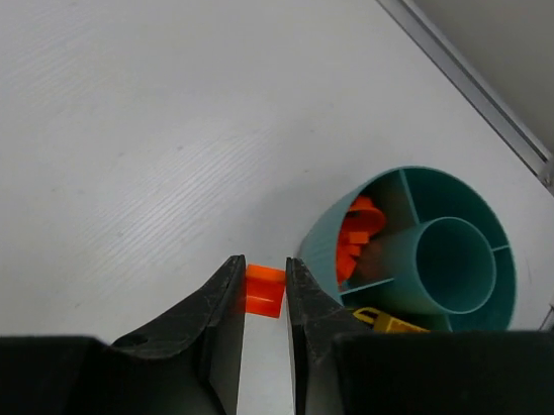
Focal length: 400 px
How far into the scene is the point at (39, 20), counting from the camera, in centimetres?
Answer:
32.9
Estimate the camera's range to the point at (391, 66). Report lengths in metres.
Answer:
0.425
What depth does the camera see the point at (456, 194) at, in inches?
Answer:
12.0
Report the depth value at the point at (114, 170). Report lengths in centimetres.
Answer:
31.6
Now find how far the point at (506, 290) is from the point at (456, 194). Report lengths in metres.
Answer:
0.080
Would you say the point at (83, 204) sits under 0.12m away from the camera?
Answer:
No.
